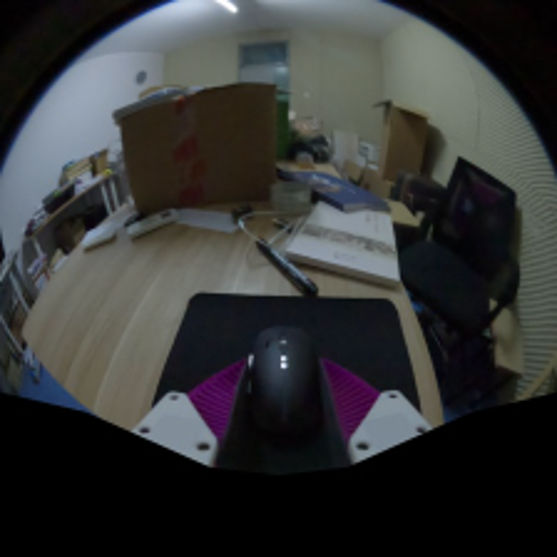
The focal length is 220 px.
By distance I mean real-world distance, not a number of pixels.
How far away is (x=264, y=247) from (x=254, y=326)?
14.4 centimetres

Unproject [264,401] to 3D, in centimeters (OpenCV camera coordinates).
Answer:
(-1.0, 8.5, 13.2)

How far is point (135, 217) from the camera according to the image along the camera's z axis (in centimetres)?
47.1

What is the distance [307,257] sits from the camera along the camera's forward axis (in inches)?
12.24

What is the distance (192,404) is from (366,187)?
259.4cm

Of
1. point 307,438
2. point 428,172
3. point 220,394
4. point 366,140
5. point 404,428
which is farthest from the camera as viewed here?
point 366,140

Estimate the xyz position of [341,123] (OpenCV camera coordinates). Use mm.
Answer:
(986, -2424, 2651)

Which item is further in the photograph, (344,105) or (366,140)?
(366,140)

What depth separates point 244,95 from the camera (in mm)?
340

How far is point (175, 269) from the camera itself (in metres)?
0.317

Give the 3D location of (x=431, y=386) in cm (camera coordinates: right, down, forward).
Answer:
(16.5, 11.8, 16.7)

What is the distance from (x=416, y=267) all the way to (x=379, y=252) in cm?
60.5

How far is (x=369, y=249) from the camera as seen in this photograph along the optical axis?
1.074 ft

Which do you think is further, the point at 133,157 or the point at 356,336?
the point at 133,157

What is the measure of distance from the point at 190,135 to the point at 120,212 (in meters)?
0.384

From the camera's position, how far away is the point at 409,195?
133.8 cm

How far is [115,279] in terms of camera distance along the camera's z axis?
0.299 m

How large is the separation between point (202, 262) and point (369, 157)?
3.250 meters

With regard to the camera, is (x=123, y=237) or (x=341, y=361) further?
(x=123, y=237)

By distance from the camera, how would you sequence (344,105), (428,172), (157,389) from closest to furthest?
1. (157,389)
2. (428,172)
3. (344,105)

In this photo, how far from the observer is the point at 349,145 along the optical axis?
268.3cm

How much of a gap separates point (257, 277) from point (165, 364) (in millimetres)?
169

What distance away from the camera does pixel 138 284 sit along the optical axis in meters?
0.291
